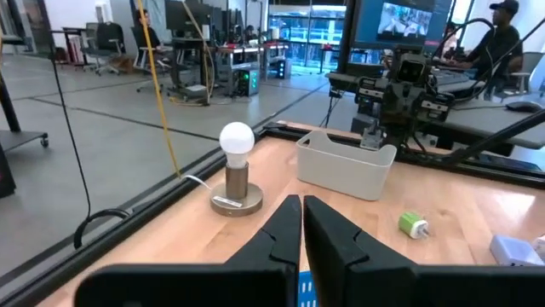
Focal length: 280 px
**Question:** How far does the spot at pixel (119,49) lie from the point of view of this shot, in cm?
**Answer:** 546.0 cm.

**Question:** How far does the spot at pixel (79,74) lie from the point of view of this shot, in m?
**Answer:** I'd estimate 5.537 m.

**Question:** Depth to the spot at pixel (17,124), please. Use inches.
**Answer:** Estimated at 101.3 in.

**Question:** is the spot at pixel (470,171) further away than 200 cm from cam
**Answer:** no

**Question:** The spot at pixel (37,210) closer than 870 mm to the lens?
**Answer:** no

